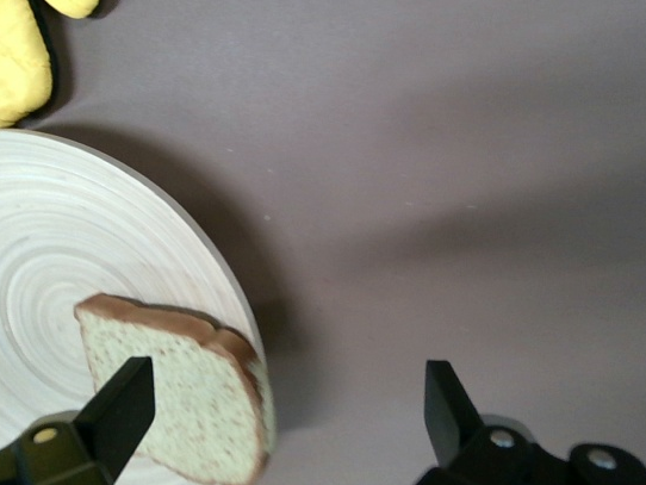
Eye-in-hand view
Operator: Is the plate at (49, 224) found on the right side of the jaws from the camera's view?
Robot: No.
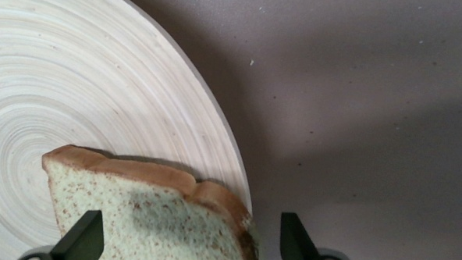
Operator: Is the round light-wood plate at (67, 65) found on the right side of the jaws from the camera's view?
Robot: No.
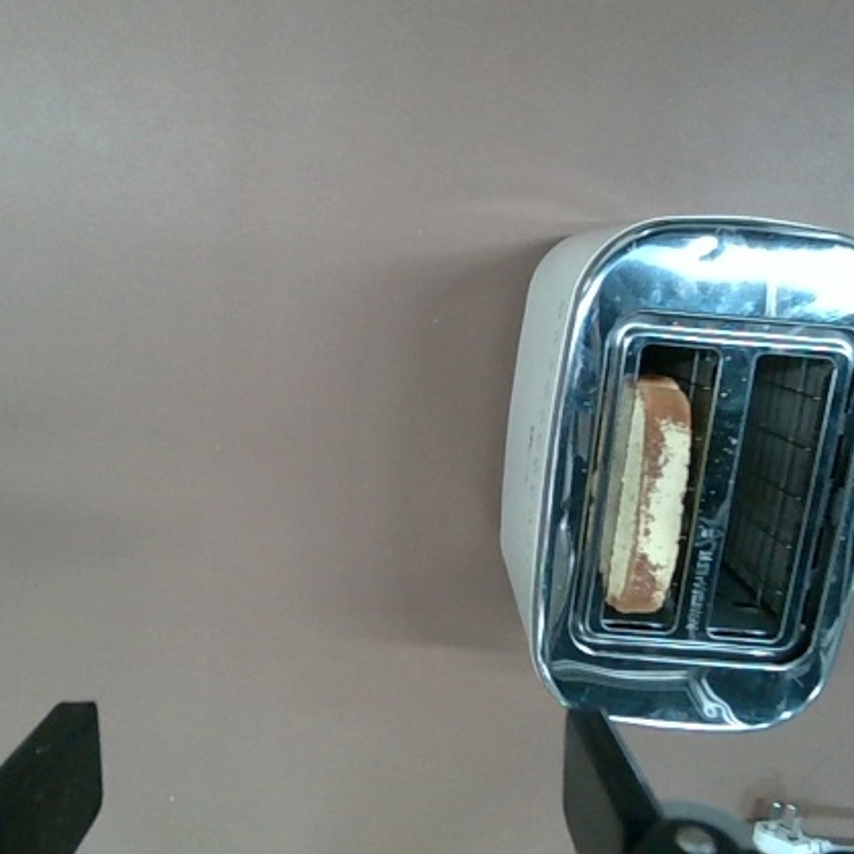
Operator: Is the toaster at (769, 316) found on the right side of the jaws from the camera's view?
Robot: Yes.
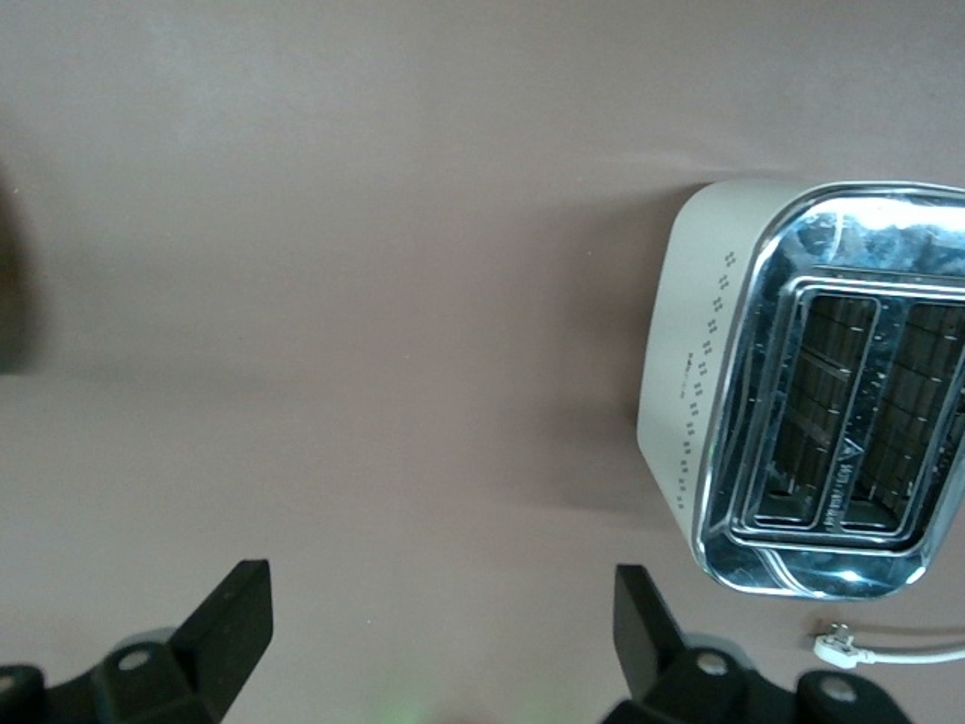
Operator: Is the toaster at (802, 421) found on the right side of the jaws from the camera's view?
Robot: Yes.
